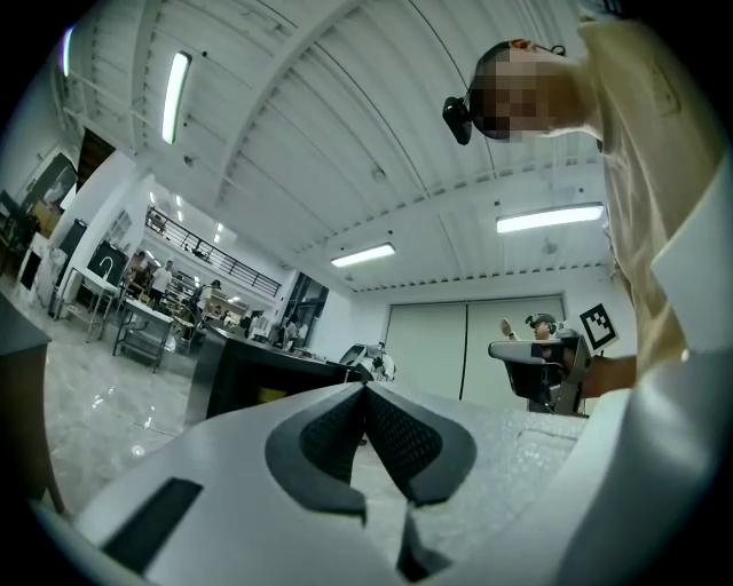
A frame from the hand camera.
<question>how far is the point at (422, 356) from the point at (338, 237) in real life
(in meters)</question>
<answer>2.97 m</answer>
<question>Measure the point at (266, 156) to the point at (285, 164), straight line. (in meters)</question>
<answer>0.30 m</answer>
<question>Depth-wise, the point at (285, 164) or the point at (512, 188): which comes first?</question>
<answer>The point at (512, 188)</answer>
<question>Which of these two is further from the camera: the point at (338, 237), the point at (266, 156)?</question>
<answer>The point at (338, 237)</answer>
